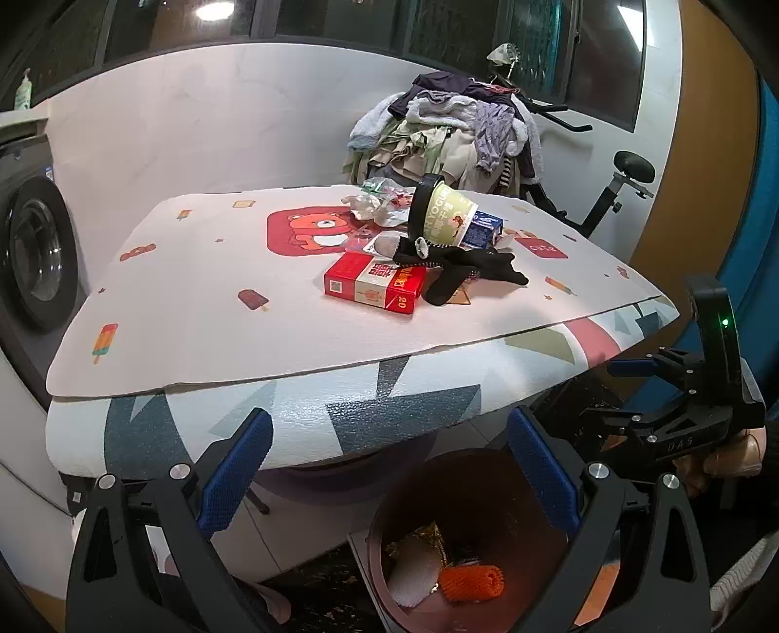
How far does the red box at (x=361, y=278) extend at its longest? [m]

The longest side of the red box at (x=361, y=278) is approximately 0.089 m.

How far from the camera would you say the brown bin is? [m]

The distance between the camera and the brown bin comes out to 0.381 m.

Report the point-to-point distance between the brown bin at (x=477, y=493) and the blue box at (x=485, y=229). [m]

distance from the brown bin at (x=477, y=493) to the blue box at (x=485, y=229) is roughly 0.384 m

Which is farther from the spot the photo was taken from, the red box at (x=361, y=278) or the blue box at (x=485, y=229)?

In this photo, of the red box at (x=361, y=278) and the blue box at (x=485, y=229), the more distant one is the blue box.

